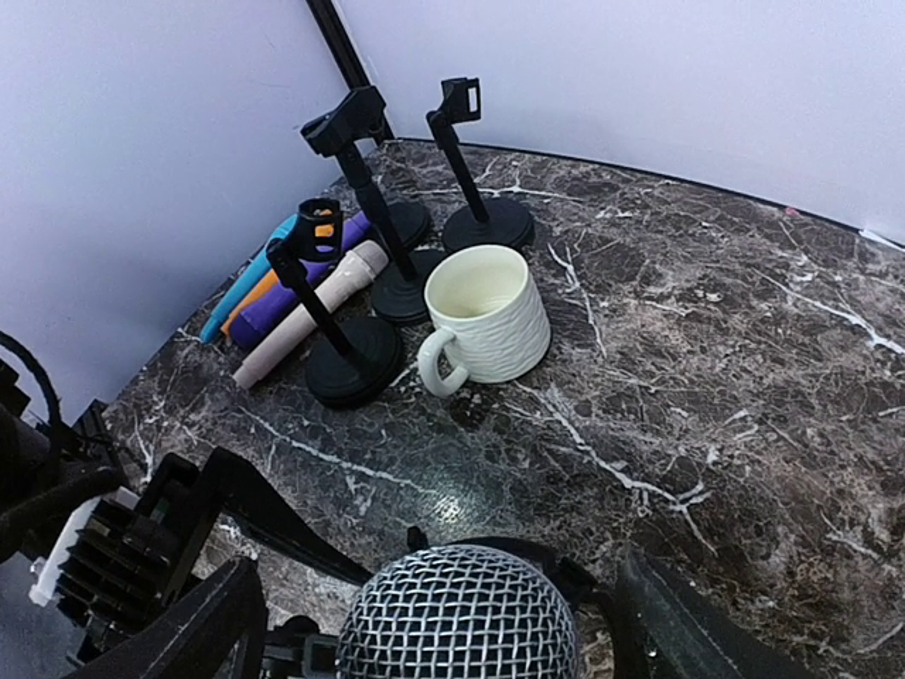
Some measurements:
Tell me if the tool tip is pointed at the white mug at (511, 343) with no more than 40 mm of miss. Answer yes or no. no
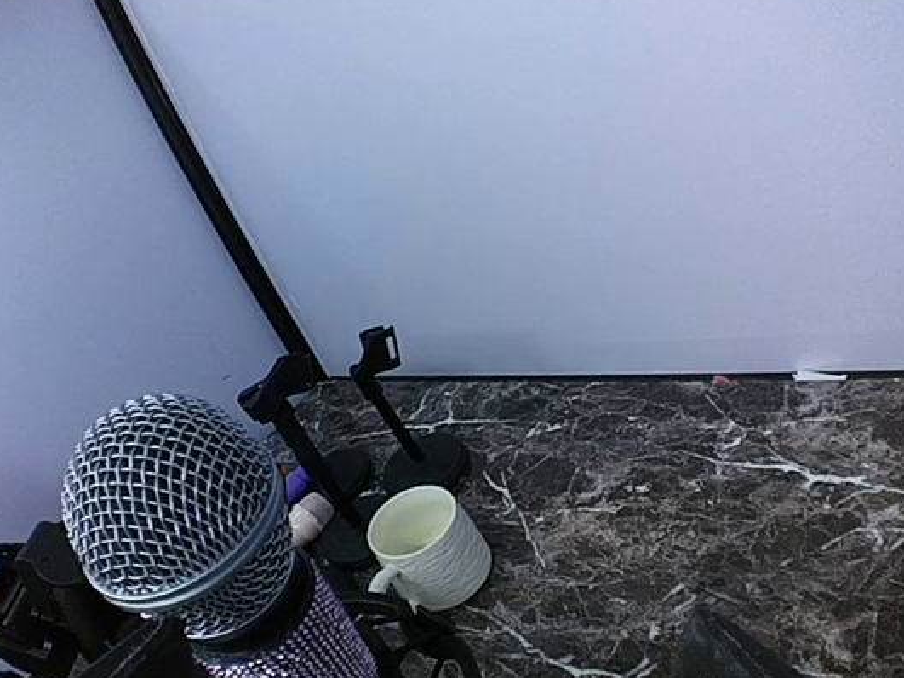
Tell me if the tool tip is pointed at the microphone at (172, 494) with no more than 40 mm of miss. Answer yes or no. no
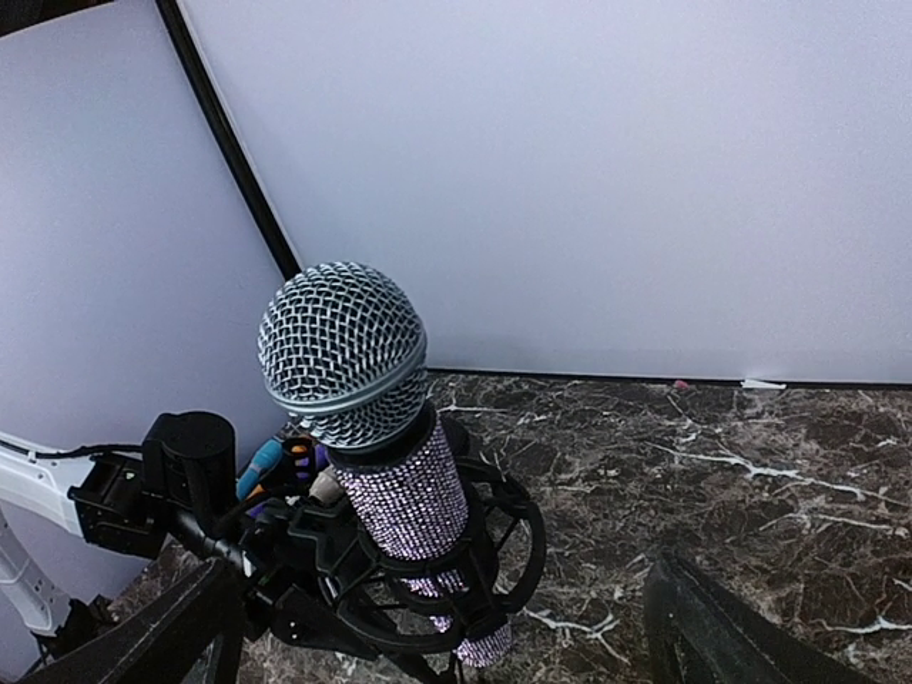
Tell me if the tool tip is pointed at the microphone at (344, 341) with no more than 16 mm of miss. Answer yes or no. no
